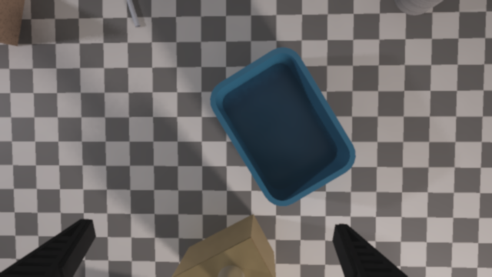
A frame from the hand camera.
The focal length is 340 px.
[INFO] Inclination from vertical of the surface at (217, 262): 90°
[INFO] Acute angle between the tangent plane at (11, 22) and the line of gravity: 0°
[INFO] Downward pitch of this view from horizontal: 86°
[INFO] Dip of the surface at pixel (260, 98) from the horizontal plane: 0°
